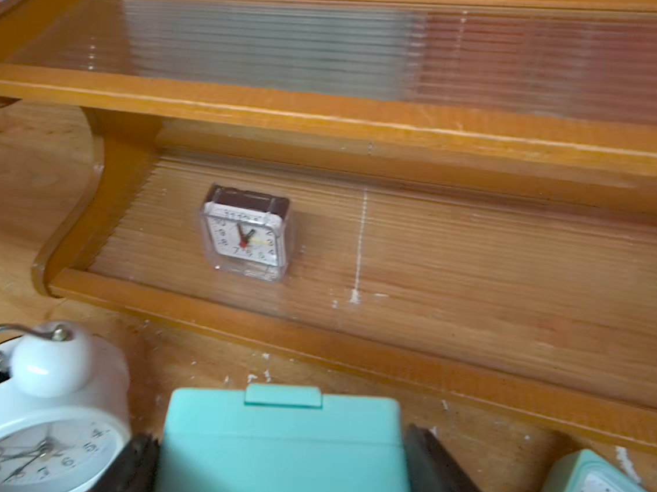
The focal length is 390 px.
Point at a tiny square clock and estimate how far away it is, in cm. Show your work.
Pixel: (244, 218)
Edge pixels: (201, 225), (289, 241)
Size in the image = √((289 − 201)² + (241 − 225)²) = 89 px
Actual size ≈ 6.2 cm
Distance from the camera = focal length × actual size / size in the image = 390 × 6.2 / 89 = 27.2 cm
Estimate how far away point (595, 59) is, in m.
0.19
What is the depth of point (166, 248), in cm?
33.7
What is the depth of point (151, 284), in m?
0.32
